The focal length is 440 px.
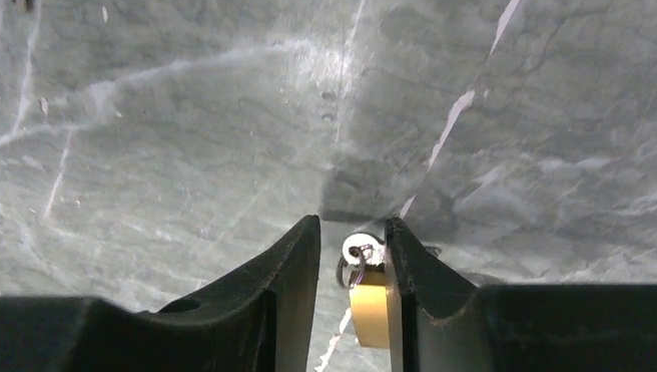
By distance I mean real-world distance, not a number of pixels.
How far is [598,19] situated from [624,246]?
7.2cm

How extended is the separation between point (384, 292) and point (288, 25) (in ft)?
0.308

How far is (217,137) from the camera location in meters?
0.153

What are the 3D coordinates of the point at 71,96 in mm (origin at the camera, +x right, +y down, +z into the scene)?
(-91, -32, 162)

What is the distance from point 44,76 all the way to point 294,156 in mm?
94

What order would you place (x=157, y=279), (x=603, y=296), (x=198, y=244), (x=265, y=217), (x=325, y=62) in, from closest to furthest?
(x=603, y=296) < (x=325, y=62) < (x=265, y=217) < (x=198, y=244) < (x=157, y=279)

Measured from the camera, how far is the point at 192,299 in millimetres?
84

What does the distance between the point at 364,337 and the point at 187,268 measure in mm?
84

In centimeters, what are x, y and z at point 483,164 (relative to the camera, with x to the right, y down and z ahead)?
(4.7, -0.6, 12.8)

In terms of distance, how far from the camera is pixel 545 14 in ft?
0.328

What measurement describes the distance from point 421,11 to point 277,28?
0.134ft

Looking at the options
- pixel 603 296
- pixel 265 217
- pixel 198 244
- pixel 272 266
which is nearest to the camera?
pixel 603 296

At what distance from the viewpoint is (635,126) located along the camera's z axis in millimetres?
108

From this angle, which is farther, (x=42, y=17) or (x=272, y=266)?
(x=42, y=17)

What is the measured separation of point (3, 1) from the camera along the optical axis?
0.484 ft

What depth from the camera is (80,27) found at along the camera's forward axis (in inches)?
5.68

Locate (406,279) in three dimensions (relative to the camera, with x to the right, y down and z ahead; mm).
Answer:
(16, 19, 88)

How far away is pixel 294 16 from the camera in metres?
0.120

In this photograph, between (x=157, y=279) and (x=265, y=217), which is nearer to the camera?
(x=265, y=217)

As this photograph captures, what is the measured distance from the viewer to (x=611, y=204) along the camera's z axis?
122 mm

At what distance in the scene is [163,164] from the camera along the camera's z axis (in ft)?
0.551

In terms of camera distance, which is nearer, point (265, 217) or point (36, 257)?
point (265, 217)

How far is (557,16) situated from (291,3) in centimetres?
6.9
